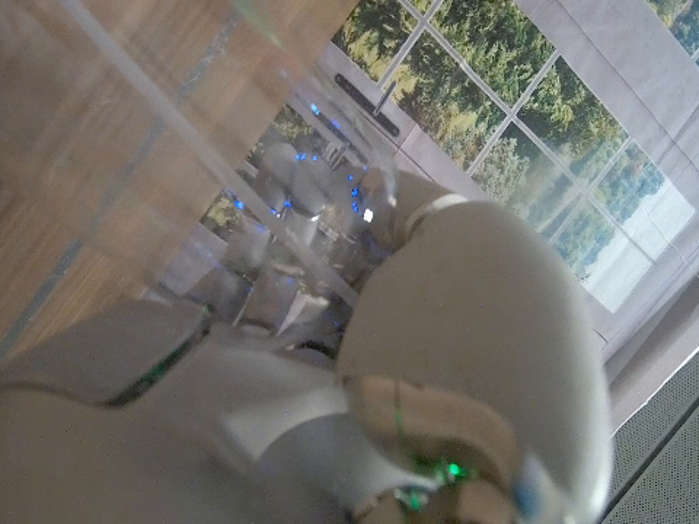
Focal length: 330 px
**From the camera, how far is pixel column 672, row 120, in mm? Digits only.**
558

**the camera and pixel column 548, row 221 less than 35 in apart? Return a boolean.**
True

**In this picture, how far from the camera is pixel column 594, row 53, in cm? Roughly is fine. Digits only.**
53

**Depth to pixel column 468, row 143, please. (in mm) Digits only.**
543

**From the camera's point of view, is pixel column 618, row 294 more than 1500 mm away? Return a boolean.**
False

